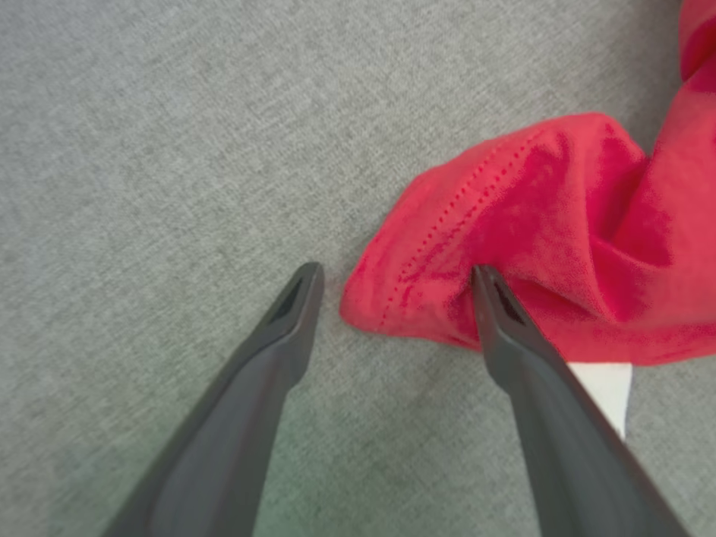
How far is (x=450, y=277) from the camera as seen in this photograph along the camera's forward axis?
3.72 inches

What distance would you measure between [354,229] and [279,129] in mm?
38

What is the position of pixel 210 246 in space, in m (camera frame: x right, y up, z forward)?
(-0.040, 0.006, 0.104)

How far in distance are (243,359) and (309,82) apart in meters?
0.084

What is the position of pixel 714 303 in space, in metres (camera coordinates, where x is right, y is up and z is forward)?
(0.078, -0.008, 0.074)

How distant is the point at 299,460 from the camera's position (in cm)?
9.7

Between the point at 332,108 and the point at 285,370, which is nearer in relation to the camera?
the point at 285,370

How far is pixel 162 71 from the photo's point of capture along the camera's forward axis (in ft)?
0.369

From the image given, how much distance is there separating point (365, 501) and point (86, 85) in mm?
143

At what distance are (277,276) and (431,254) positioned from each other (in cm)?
4.2

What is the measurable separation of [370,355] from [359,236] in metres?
0.033

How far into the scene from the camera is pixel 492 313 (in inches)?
3.26

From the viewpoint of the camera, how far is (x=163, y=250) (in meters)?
0.103

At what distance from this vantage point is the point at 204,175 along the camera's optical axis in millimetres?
107

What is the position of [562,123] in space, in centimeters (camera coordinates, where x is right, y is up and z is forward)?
(4.8, 3.4, 8.1)

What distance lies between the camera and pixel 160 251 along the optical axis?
103 millimetres

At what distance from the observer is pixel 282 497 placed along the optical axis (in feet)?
0.315

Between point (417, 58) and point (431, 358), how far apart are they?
0.093 m

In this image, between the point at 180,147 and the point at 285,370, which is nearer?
the point at 285,370

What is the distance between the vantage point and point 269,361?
0.249ft
